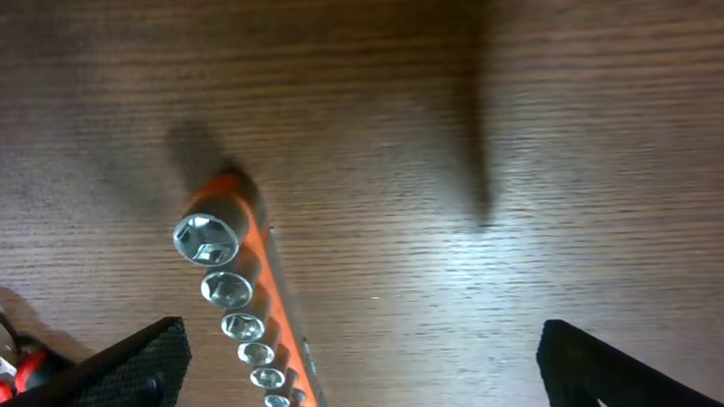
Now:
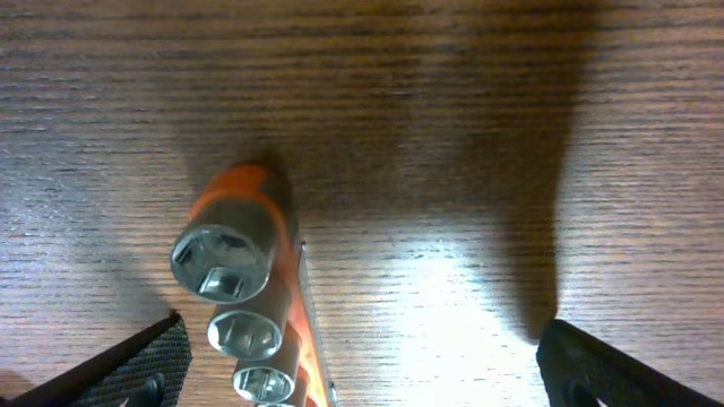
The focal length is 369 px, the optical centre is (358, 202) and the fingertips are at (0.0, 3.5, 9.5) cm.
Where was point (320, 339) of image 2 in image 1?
[291, 302]
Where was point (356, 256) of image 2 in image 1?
[311, 236]
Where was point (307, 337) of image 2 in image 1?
[275, 296]
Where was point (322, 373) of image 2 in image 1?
[293, 328]
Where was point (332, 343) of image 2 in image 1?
[301, 305]
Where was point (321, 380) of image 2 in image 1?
[291, 332]
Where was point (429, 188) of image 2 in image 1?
[364, 186]
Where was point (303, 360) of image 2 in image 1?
[274, 313]
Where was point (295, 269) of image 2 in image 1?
[263, 246]
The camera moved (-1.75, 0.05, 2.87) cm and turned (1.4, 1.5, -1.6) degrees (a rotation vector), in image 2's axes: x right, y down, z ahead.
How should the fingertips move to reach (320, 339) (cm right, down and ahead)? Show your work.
Match in image 1: (291, 302)
Lens distortion: small
Corrected for the turn = (291, 302) rotated by (-1.4, -1.5, 1.6) degrees = (278, 310)
Parallax in x = 278 - 320 = -42 px
Pixels from centre = 278 - 358 = -80 px
Depth = (focal length · move right - pixels from centre · move ahead) / parallax = (369 · (-1.75) - (-80) · 2.87) / (-42) = (-645.75 - (-229.6)) / (-42) = -416.15 / (-42) = 9.9 cm
Right of the camera = (x - centre x) · depth / focal length = (320 - 358) · 9.9 / 369 = -1.0 cm
Down from the camera = (y - centre y) · depth / focal length = (339 - 202) · 9.9 / 369 = 3.7 cm
From the fingertips = (right, down, depth) - fingertips = (-1.0, 3.7, 9.9) - (0.0, 3.5, 9.5) = (-1.0, 0.2, 0.4) cm
If I closed now, would that point be between the fingertips? yes
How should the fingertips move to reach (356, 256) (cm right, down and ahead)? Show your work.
Match in image 1: (311, 236)
Lens distortion: small
Corrected for the turn = (311, 236) rotated by (-1.4, -1.5, 1.6) degrees = (300, 244)
Parallax in x = 300 - 356 = -56 px
Pixels from centre = 300 - 358 = -58 px
Depth = (focal length · move right - pixels from centre · move ahead) / parallax = (369 · (-1.75) - (-58) · 2.87) / (-56) = (-645.75 - (-166.46)) / (-56) = -479.29 / (-56) = 8.6 cm
Right of the camera = (x - centre x) · depth / focal length = (356 - 358) · 8.6 / 369 = 0.0 cm
Down from the camera = (y - centre y) · depth / focal length = (256 - 202) · 8.6 / 369 = 1.3 cm
From the fingertips = (right, down, depth) - fingertips = (0.0, 1.3, 8.6) - (0.0, 3.5, 9.5) = (0.0, -2.2, -0.9) cm
If I closed now, would that point be between the fingertips? no
